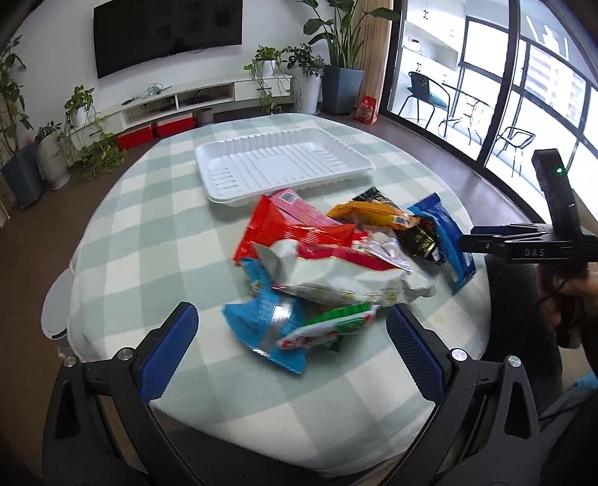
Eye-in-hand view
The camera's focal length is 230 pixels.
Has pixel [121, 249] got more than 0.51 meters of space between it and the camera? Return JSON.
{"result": false}
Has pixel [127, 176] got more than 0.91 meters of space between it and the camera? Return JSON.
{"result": false}
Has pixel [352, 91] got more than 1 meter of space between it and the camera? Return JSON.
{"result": true}
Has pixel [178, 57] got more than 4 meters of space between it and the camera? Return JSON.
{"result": false}
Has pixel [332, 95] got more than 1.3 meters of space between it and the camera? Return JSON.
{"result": true}
